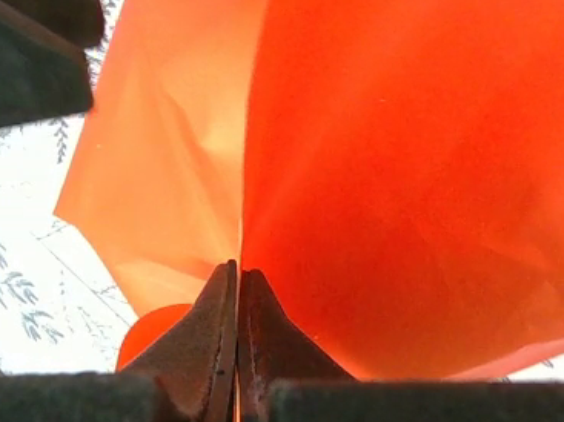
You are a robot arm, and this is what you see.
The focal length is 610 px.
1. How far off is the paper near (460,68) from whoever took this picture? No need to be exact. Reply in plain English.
The distance from the camera to the paper near (460,68) comes out to 17 cm.
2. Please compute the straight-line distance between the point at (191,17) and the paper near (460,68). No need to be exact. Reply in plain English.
The point at (191,17) and the paper near (460,68) are 10 cm apart.
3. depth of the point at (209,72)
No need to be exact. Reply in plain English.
The range from the camera to the point at (209,72) is 21 cm.
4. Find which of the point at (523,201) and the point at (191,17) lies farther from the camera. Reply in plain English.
Comparing how far the point at (523,201) and the point at (191,17) are from the camera, the farther is the point at (191,17).
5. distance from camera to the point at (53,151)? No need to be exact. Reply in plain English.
From the look of it, the point at (53,151) is 27 cm from the camera.
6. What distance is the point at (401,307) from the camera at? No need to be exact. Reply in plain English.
The camera sees the point at (401,307) at a depth of 19 cm.
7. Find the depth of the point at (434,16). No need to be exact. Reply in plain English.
The distance from the camera to the point at (434,16) comes out to 17 cm.
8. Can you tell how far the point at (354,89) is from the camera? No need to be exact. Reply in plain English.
Measured from the camera, the point at (354,89) is 19 cm away.
